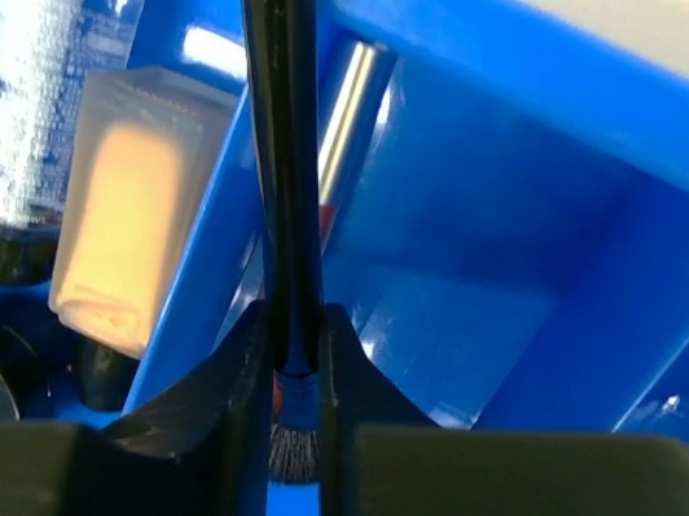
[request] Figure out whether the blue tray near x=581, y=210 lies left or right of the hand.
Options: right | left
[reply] right
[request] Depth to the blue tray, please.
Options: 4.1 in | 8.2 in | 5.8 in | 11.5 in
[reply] 5.8 in
